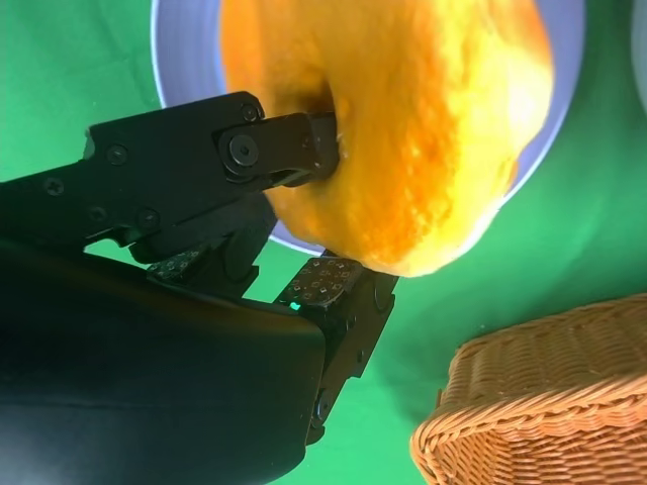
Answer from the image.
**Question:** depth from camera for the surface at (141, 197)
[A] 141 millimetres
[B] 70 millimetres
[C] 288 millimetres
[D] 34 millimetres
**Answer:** B

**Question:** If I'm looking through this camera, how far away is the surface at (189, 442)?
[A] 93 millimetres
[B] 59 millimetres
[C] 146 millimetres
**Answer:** B

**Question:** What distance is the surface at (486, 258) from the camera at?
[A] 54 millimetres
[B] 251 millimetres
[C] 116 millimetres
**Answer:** B

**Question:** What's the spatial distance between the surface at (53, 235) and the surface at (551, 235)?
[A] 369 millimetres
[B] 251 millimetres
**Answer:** B

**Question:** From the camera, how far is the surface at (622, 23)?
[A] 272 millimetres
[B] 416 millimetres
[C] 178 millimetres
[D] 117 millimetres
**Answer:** C

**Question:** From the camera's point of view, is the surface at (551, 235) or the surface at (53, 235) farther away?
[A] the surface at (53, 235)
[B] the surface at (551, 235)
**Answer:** B

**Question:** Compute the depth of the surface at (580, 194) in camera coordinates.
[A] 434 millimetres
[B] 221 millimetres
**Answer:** B

